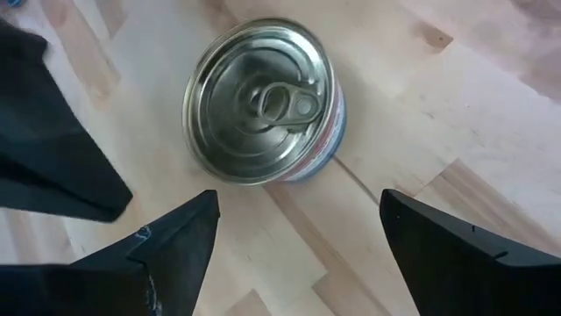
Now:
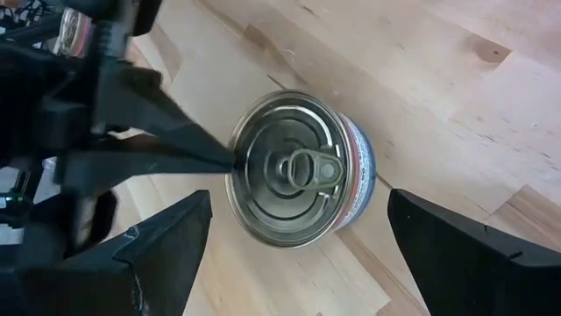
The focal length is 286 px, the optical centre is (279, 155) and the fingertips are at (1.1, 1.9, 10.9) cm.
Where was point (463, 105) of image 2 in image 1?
[408, 84]
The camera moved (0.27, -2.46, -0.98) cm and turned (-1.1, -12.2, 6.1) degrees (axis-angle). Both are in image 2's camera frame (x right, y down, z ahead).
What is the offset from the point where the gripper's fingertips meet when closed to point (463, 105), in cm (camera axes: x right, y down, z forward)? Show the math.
In image 1: (408, 84)
Lens distortion: small
With the camera's turn undone = (408, 84) rotated by (1.1, 12.2, -6.1) degrees = (481, 50)
Shift in y = 50 - 105 = -55 px
Pixels from centre = 50 - 155 = -105 px
Depth = (focal length * move down - pixels from centre * move ahead) / shift = (286 * (-2.46) - (-105) * (-0.98)) / (-55) = (-703.56 - 102.9) / (-55) = -806.46 / (-55) = 14.7 cm
Right of the camera = (x - centre x) * depth / focal length = (463 - 279) * 14.7 / 286 = 9.5 cm
Down from the camera = (y - centre y) * depth / focal length = (105 - 155) * 14.7 / 286 = -2.6 cm
Offset = (right, down, depth) - fingertips = (9.5, -2.6, 14.7) - (1.1, 1.9, 10.9) = (8.4, -4.5, 3.8) cm
If I closed now, would that point be between the fingertips? no
